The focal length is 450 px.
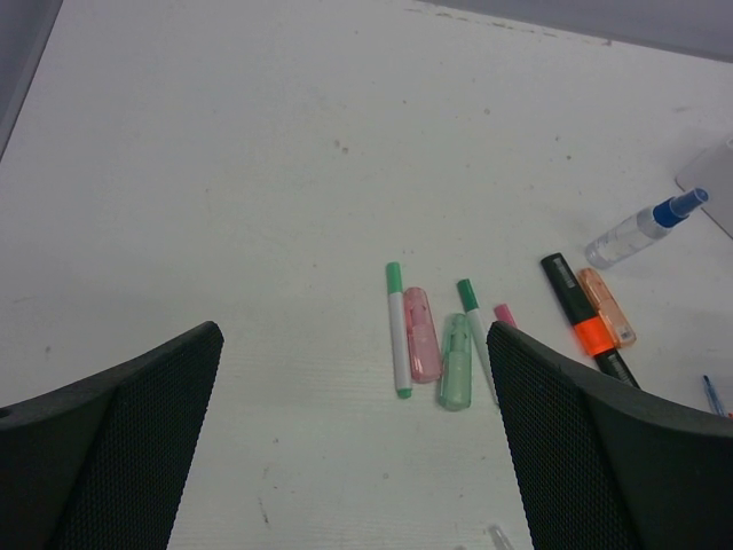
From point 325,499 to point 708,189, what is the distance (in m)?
0.527

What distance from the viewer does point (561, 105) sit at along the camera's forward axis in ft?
1.778

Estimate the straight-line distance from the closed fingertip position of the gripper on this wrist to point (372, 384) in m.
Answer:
0.245

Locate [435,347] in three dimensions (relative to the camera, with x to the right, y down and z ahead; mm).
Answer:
(55, 61, 393)

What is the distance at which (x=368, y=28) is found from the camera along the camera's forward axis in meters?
0.529

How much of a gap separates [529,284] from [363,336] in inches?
7.01

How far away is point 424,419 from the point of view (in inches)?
15.03

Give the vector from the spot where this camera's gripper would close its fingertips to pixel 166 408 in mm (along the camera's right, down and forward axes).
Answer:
(-43, 8, -38)

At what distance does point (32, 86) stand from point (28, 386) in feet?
0.942

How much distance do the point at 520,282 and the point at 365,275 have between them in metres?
0.156

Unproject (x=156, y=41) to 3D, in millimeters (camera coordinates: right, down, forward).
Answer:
(-230, -251, 468)

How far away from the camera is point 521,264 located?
1.486 ft

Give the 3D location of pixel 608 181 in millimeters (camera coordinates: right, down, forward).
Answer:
(272, -112, 513)

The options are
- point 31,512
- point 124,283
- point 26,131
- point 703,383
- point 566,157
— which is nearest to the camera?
point 31,512

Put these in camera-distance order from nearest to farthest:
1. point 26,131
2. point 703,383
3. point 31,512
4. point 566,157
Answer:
point 31,512 < point 26,131 < point 703,383 < point 566,157

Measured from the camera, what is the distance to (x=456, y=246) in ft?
1.465

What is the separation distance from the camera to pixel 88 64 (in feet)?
1.455

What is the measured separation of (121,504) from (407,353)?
1.023 ft

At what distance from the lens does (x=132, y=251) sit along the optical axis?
1.268 ft

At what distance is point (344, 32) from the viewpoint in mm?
520

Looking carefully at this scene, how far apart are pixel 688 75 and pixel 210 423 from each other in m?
0.733

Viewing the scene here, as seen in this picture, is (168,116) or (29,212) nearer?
(29,212)

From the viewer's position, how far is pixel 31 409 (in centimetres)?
7.9

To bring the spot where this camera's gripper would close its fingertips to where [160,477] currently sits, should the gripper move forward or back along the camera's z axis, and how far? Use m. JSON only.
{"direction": "back", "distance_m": 0.041}

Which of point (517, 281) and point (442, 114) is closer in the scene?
point (517, 281)

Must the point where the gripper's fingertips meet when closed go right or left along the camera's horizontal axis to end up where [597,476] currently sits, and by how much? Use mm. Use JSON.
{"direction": "right", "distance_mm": 49}

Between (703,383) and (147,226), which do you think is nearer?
(147,226)
